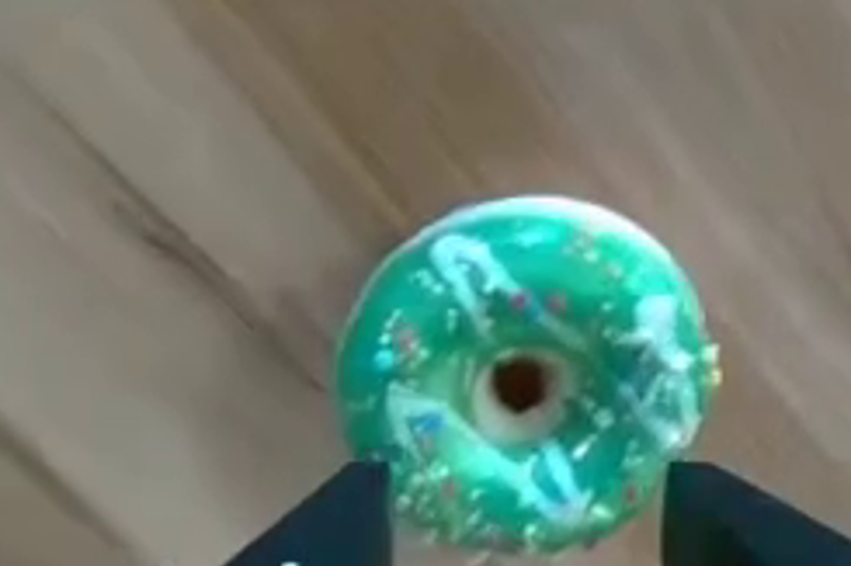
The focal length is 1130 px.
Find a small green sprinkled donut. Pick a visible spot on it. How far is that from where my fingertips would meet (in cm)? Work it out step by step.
Where the fingertips would meet: pixel (549, 502), depth ≈ 10.9 cm
Small green sprinkled donut: pixel (526, 359), depth ≈ 14.2 cm
Ahead = object depth - fingertip depth = 14.2 - 10.9 = 3.3 cm
Right of the fingertips ≈ 0.0 cm
Down from the fingertips ≈ -1.2 cm
Total distance = sqrt(ahead^2 + right^2 + down^2) = sqrt(3.3^2 + 0.0^2 + (-1.2)^2) = 3.5 cm
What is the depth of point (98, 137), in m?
0.15
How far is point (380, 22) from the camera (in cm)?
14.7
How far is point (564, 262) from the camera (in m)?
0.14
